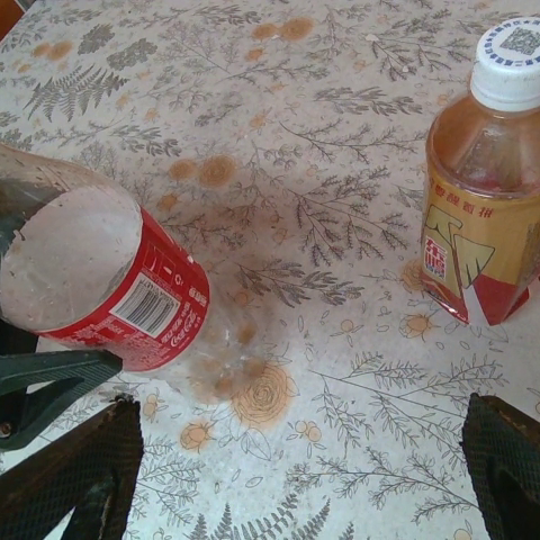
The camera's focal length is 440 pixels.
How far does the arm still need to advance before the fingertips are even with the red label at (149, 321)?
Answer:
9.3 centimetres
Distance, please: fingertips to the white cap at (521, 55).
Answer:
13.9 centimetres
Test item: indicate whether the red label at (149, 321) is located left or right of the gripper.
Answer:
left
